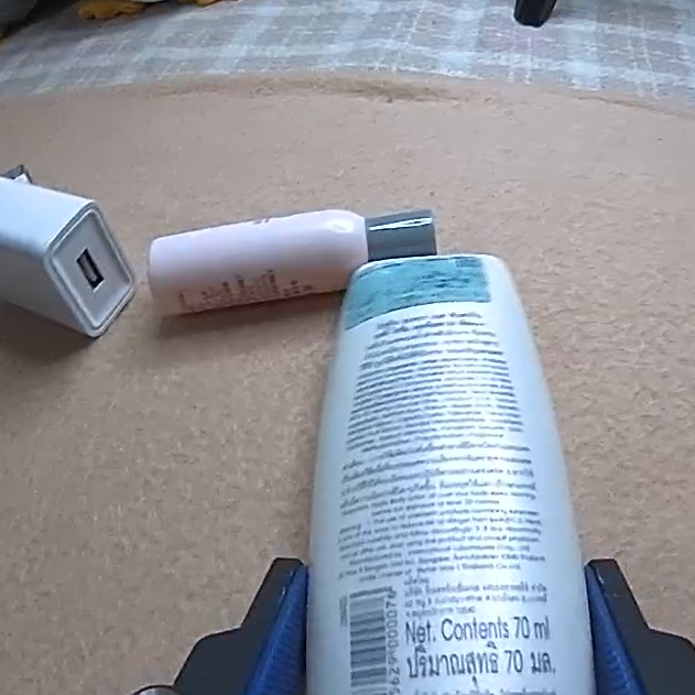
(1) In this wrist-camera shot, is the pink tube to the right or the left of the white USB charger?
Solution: Right
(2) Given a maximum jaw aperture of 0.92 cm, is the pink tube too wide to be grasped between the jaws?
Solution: Yes
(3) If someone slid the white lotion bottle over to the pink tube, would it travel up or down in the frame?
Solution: Up
